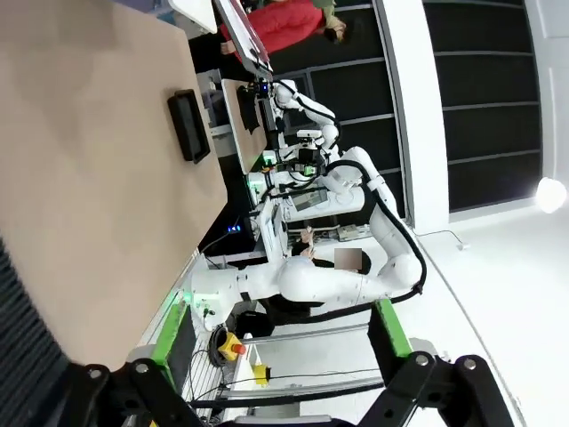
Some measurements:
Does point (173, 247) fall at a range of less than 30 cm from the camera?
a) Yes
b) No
b

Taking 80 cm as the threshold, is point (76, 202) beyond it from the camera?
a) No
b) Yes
a

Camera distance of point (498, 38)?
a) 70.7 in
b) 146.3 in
b

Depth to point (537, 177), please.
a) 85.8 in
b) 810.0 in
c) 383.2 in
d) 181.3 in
d

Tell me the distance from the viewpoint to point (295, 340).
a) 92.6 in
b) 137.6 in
b

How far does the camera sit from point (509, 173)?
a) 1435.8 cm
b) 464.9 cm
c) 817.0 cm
b

